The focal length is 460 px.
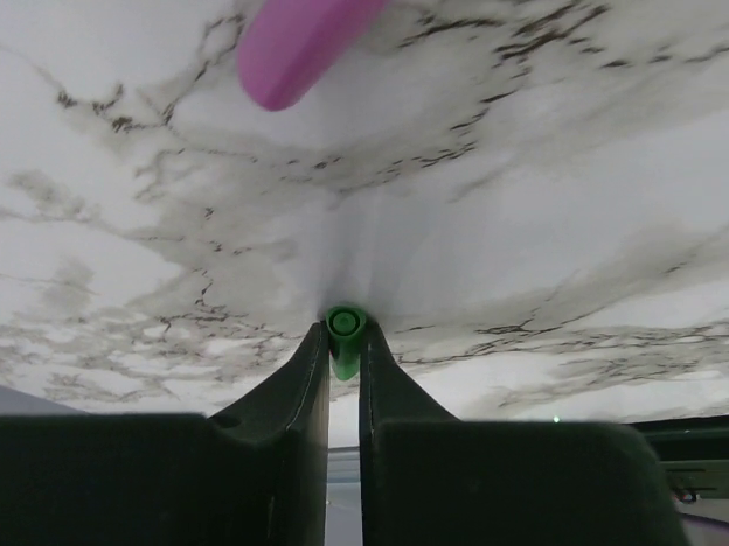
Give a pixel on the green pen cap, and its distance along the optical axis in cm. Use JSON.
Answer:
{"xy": [345, 324], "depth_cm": 13.7}

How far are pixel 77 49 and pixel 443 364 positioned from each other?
0.447 feet

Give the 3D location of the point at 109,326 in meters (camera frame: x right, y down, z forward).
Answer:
(-0.096, 0.020, 0.172)

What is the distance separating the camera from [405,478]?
0.031 metres

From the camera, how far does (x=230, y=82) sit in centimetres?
7.8

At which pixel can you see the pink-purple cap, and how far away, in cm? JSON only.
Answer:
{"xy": [298, 39], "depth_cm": 6.6}

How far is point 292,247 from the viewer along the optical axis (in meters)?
0.117

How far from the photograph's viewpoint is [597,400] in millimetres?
177

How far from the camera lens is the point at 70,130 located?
0.302 feet

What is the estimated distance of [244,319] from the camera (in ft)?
0.503

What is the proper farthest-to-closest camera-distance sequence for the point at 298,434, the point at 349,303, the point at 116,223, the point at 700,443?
the point at 700,443, the point at 349,303, the point at 116,223, the point at 298,434

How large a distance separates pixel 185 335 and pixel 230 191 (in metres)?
0.089

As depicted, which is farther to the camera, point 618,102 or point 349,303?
point 349,303

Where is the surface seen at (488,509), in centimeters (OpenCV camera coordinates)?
(0.8, 1.5, 2.9)

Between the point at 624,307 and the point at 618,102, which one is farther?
the point at 624,307

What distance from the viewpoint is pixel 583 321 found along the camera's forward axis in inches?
5.09

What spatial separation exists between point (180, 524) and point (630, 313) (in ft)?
0.410

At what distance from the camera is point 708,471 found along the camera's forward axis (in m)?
0.226

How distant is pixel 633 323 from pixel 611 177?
0.060 meters
